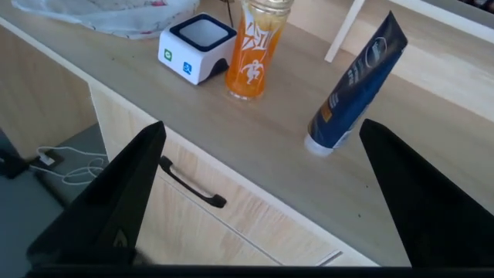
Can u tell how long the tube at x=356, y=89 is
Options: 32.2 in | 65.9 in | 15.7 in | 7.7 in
7.7 in

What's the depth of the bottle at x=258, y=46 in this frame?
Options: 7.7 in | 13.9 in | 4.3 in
13.9 in

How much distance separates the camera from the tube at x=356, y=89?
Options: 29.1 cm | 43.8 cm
29.1 cm

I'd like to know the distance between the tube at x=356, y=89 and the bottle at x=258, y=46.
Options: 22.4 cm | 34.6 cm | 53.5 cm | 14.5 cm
14.5 cm

